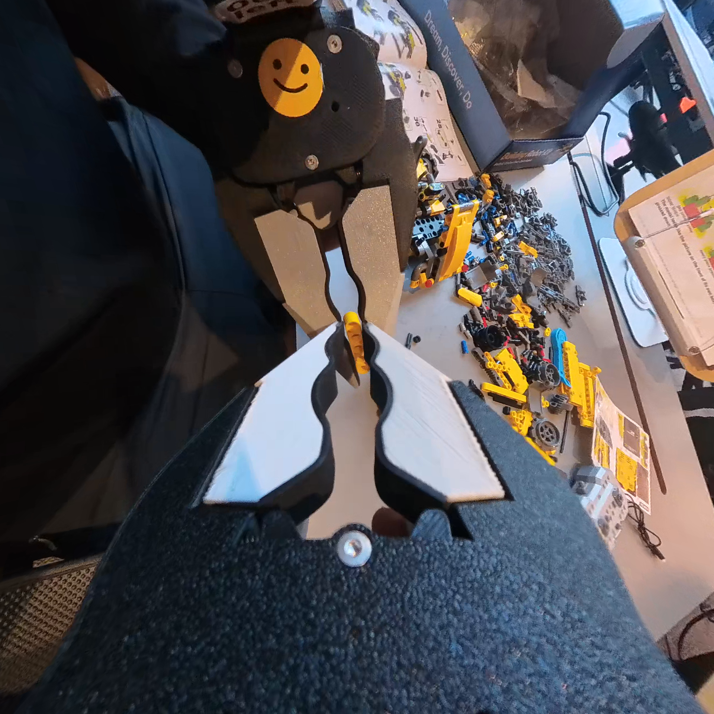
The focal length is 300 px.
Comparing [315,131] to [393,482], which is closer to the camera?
[393,482]

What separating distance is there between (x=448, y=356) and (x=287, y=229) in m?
0.246

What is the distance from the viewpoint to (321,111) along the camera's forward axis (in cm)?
12.4

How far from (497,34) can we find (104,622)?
2.178 ft

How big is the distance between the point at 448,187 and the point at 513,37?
0.241 metres

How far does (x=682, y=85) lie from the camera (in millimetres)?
1505

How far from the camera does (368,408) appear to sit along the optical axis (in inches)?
10.90

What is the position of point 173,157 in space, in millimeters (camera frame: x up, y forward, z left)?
(225, 337, 207)

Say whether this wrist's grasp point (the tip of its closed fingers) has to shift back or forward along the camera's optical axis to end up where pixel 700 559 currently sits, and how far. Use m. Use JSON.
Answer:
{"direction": "forward", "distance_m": 0.323}

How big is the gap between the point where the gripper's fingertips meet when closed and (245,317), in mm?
219

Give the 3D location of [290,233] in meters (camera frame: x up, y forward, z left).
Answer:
(0.058, 0.141, 0.031)

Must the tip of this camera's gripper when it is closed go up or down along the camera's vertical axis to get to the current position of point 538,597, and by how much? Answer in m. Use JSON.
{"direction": "down", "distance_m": 0.051}

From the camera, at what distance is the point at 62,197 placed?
168mm

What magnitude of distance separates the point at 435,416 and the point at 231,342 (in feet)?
0.926

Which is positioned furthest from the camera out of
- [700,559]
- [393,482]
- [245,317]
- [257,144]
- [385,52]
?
[700,559]

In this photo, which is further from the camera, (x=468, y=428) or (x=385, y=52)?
(x=385, y=52)

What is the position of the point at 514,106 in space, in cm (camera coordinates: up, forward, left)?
(33.6, 40.3, -21.2)

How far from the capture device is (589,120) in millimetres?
462

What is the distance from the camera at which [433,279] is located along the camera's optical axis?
0.319 m

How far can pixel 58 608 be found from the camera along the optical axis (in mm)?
185

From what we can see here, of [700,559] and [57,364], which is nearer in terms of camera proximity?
[57,364]

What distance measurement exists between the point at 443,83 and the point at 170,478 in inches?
23.99

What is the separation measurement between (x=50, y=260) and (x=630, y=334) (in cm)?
78.0

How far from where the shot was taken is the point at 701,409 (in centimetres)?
161.9

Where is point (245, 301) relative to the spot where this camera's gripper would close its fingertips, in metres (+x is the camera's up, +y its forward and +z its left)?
(0.048, 0.183, 0.124)

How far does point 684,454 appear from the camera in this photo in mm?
539

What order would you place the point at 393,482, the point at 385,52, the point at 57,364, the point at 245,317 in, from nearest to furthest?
1. the point at 393,482
2. the point at 57,364
3. the point at 245,317
4. the point at 385,52
